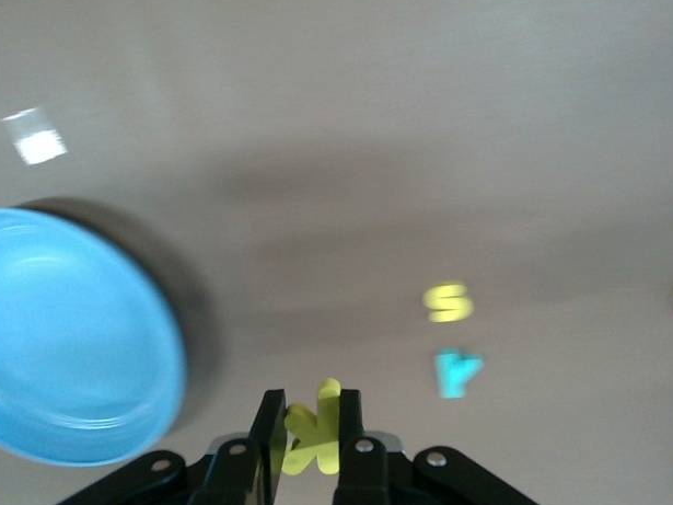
- the point at 282,272 depth from viewpoint: 273 millimetres
- the point at 24,346 / the point at 229,381 distance: 154 millimetres
- more distant: the point at 108,312 or the point at 431,22: The point at 108,312
- the point at 229,381 depth estimate: 305 millimetres
- camera range to the point at 583,438: 288 millimetres
- the point at 24,346 camera distance: 310 millimetres
- distance from the point at 22,29 to the point at 431,22: 229 millimetres
